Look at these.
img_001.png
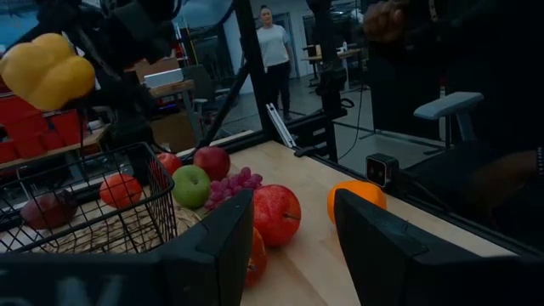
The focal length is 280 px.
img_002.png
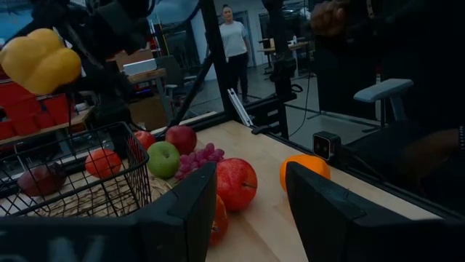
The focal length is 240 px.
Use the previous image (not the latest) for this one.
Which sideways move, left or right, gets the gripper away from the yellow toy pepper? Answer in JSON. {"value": "right"}
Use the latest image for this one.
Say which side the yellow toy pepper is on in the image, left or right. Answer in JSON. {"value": "left"}
